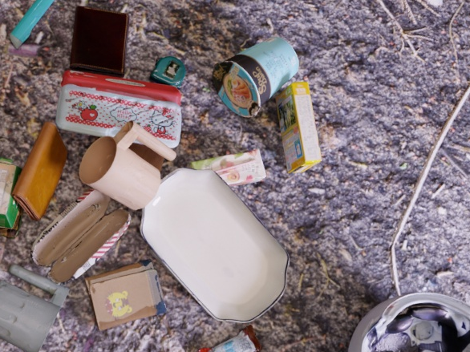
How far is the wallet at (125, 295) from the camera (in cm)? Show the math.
Opposite edges: (91, 304), (160, 285)
Physical size ≈ 11.4 cm
Size in pixels = √((160 - 91)² + (304 - 285)²) = 72 px
Focal length ≈ 740 px
Distance = focal length × physical size / size in pixels = 740 × 11.4 / 72 = 117.2 cm
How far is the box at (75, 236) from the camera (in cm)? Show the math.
Opposite edges: (51, 279), (122, 209)
Physical size ≈ 15.8 cm
Size in pixels = √((122 - 51)² + (279 - 209)²) = 100 px
Distance = focal length × physical size / size in pixels = 740 × 15.8 / 100 = 116.9 cm
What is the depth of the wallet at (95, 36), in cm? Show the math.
Opposite edges: (103, 10), (96, 72)
Physical size ≈ 10.8 cm
Size in pixels = √((103 - 96)² + (72 - 10)²) = 62 px
Distance = focal length × physical size / size in pixels = 740 × 10.8 / 62 = 128.9 cm
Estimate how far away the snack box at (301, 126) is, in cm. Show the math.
Opposite edges: (290, 83), (305, 169)
Physical size ≈ 14.9 cm
Size in pixels = √((305 - 290)² + (169 - 83)²) = 87 px
Distance = focal length × physical size / size in pixels = 740 × 14.9 / 87 = 126.7 cm
